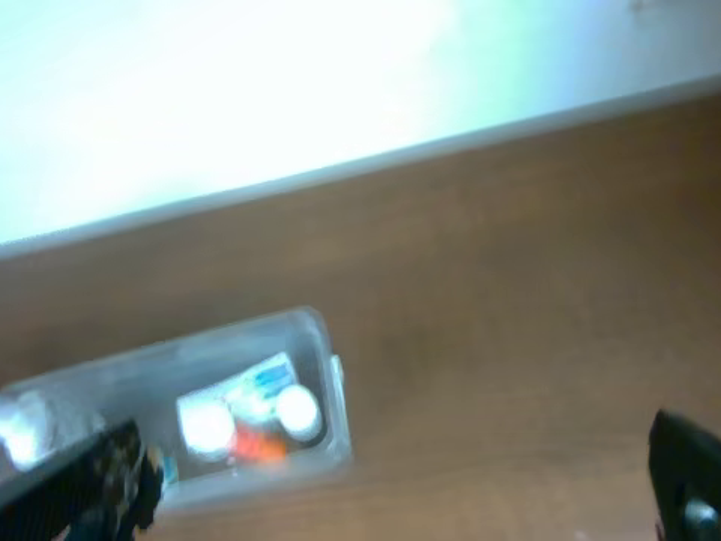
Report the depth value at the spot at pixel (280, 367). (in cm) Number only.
49.5
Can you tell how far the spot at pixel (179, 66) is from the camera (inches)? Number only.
20.8
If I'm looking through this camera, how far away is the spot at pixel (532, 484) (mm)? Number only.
431
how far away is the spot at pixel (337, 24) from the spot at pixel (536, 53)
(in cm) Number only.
24.4
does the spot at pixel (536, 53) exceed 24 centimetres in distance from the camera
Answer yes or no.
yes
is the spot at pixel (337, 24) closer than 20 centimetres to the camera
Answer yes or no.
no
